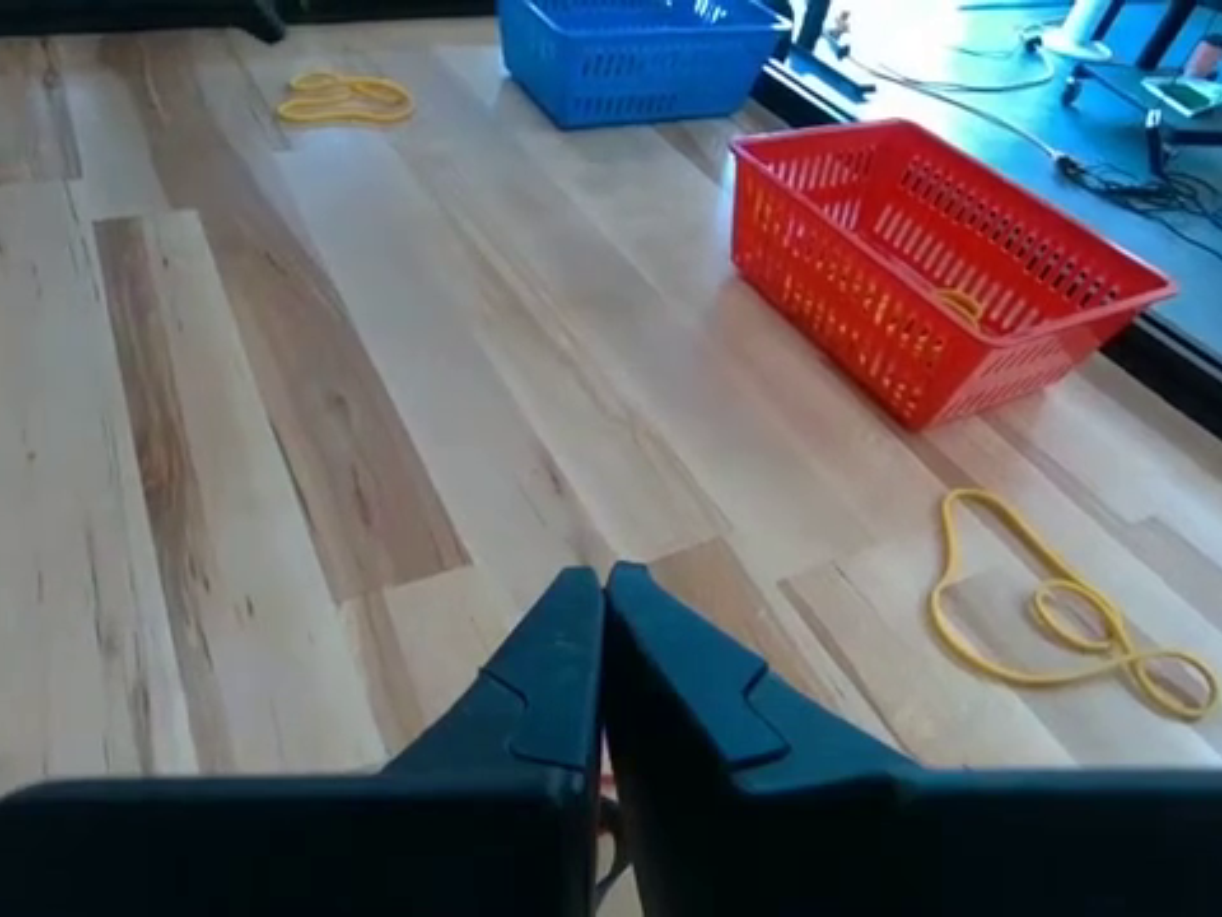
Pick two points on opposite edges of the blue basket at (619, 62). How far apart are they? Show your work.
True size ≈ 15.3 cm
Edges: (507, 64), (762, 64)
Apparent size = 762 - 507 = 255 px
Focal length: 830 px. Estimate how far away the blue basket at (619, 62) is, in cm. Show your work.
Depth = focal length * true size / apparent size = 830 * 15.3 / 255 = 49.8 cm
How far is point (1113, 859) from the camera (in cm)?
3.5
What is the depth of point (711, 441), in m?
0.308
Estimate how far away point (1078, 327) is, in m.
0.295
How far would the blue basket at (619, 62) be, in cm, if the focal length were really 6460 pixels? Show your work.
Depth = focal length * true size / apparent size = 6460 * 15.3 / 255 = 387.6 cm
